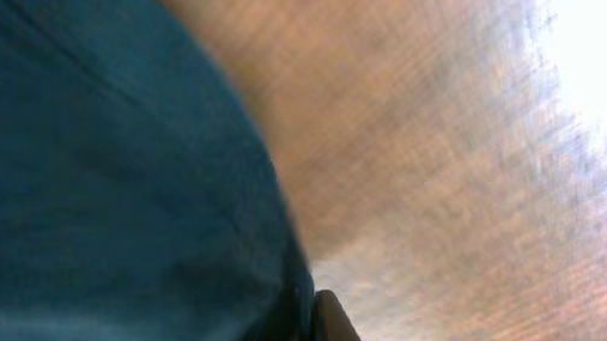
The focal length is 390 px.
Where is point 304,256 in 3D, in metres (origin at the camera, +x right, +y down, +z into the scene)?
(0.000, 0.022, 0.101)

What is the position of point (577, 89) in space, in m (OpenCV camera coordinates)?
(0.052, -0.016, 0.073)

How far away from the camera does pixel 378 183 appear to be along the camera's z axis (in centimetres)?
8.9

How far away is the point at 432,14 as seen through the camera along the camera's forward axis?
70 millimetres

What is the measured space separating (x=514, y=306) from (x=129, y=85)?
0.359 feet

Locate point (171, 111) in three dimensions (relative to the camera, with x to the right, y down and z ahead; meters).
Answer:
(-0.028, -0.013, 0.083)

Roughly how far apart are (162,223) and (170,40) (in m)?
0.046

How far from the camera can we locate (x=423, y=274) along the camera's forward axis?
0.101m

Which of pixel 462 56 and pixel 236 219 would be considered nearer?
pixel 462 56

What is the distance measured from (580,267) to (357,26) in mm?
79

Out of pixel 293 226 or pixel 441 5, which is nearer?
pixel 441 5

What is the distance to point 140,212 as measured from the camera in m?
0.097

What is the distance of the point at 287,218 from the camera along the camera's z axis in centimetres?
9.4

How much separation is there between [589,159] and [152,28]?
0.303 feet

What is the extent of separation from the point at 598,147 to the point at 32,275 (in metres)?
0.146

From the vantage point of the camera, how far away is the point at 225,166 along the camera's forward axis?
0.088 m

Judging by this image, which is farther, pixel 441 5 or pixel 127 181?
pixel 127 181

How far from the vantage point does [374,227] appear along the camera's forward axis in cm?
9.5

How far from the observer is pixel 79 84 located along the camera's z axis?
0.267ft

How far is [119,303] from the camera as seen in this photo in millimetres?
113

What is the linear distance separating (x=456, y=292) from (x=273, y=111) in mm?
68
